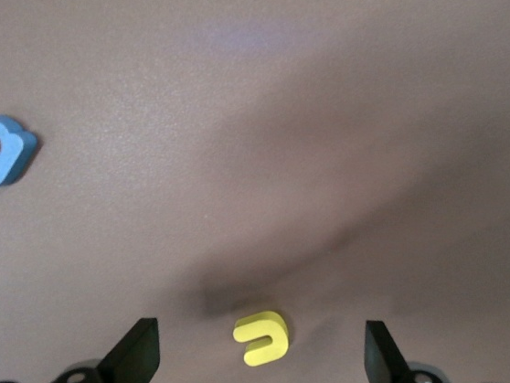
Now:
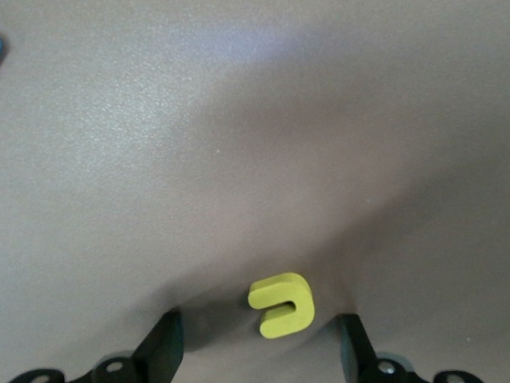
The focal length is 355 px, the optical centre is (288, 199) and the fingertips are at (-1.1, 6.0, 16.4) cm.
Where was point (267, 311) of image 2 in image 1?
[249, 343]
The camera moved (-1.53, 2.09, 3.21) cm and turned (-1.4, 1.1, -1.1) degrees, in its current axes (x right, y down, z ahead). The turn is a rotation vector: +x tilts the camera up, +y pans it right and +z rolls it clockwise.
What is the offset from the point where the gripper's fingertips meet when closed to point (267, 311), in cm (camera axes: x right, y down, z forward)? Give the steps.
In image 1: (249, 343)
Lens distortion: small
Without the rotation = (249, 343) rotated by (1.4, -1.1, 1.1) degrees = (240, 332)
Parallax in x = 240 - 267 = -27 px
Pixels from centre = 240 - 288 = -48 px
Depth = (focal length * move right - pixels from centre * move ahead) / parallax = (355 * (-1.53) - (-48) * 3.21) / (-27) = (-543.15 - (-154.08)) / (-27) = -389.07 / (-27) = 14.4 cm
Right of the camera = (x - centre x) * depth / focal length = (267 - 288) * 14.4 / 355 = -0.9 cm
Down from the camera = (y - centre y) * depth / focal length = (311 - 199) * 14.4 / 355 = 4.5 cm
Offset = (right, down, depth) - fingertips = (-0.9, 4.5, 14.4) - (-1.1, 6.0, 16.4) = (0.2, -1.5, -2.0) cm
Between the fingers? maybe
